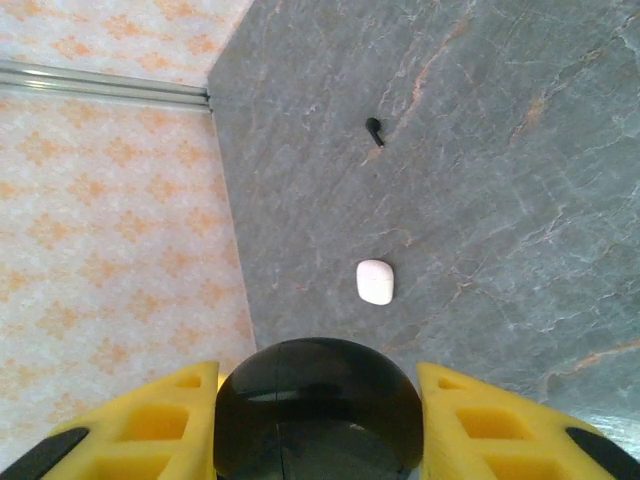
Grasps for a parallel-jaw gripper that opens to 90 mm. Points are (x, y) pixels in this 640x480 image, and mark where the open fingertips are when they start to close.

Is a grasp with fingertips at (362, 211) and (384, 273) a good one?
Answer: No

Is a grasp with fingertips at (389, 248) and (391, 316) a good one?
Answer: Yes

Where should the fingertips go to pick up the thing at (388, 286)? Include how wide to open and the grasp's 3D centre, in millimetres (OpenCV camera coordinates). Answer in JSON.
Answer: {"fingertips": [[369, 249], [391, 312]], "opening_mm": 71, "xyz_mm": [60, 47, 416]}

